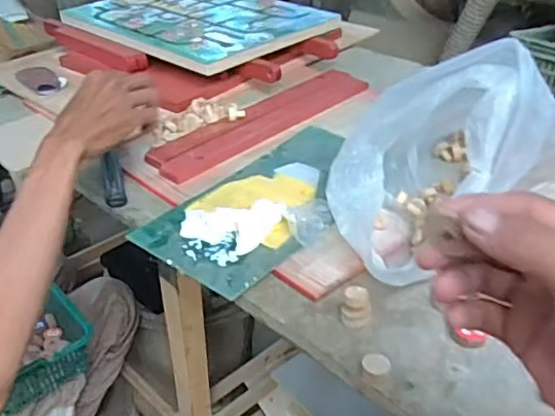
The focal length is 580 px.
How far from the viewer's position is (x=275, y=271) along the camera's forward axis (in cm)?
54.3

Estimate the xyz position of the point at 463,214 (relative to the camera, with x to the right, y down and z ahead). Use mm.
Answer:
(84, 3, 270)

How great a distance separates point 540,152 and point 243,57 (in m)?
0.467

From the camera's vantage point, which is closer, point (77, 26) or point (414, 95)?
point (414, 95)

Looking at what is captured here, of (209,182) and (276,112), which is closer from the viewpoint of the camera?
(209,182)

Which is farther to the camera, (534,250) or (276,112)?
(276,112)

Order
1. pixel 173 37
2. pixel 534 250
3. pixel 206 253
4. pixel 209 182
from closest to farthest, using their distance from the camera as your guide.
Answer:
pixel 534 250 → pixel 206 253 → pixel 209 182 → pixel 173 37

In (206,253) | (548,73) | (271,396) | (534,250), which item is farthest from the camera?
(548,73)

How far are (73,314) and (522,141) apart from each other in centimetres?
59.9

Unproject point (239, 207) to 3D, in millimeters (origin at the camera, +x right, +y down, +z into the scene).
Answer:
(-41, 0, 620)

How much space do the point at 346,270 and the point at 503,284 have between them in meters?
0.252

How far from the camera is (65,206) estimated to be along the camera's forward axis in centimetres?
53.9

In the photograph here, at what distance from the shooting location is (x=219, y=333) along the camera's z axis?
116.5 centimetres

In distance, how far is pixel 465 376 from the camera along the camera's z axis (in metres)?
0.457

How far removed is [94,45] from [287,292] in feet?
1.965

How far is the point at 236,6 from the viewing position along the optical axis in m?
1.033

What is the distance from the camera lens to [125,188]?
0.663 metres

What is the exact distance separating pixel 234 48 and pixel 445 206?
2.109 feet

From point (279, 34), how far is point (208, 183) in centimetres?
35.1

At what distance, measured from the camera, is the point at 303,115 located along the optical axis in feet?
2.673

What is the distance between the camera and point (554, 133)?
525 millimetres

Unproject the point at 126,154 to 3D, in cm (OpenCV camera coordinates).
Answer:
(-18.8, -6.5, 71.6)

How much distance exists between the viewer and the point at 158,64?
890mm
